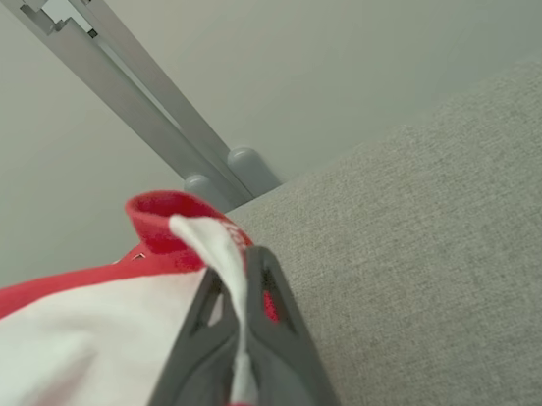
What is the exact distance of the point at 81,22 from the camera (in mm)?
480

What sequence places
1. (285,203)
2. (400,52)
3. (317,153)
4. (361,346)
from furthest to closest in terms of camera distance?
(317,153)
(400,52)
(285,203)
(361,346)

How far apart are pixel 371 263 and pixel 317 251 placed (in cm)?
3.2

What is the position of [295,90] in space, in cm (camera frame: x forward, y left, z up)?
(54.6, -2.6, 12.3)

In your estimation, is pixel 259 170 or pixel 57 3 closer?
pixel 57 3

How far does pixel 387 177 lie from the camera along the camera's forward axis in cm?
24.9

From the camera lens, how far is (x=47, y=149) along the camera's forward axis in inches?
22.51

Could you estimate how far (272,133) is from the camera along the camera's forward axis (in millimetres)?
581

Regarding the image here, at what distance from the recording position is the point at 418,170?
0.240 metres

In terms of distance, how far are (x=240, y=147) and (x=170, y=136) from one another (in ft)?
0.278

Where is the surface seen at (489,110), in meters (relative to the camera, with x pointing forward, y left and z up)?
(0.244, -0.104, 0.044)

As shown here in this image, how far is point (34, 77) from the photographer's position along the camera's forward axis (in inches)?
20.13

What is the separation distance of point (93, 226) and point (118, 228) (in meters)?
0.034

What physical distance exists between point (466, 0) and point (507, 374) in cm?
43.4

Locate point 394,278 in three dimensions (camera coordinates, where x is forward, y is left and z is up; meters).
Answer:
(0.200, -0.049, -0.031)

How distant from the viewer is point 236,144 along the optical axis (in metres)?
0.590

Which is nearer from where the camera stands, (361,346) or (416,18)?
(361,346)

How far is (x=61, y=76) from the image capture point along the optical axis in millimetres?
513

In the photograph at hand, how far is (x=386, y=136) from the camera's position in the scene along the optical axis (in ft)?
0.933

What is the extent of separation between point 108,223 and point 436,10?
470mm

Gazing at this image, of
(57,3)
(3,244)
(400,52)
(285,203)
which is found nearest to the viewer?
(285,203)

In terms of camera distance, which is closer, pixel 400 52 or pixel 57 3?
pixel 57 3

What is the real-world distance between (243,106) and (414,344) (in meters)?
0.420
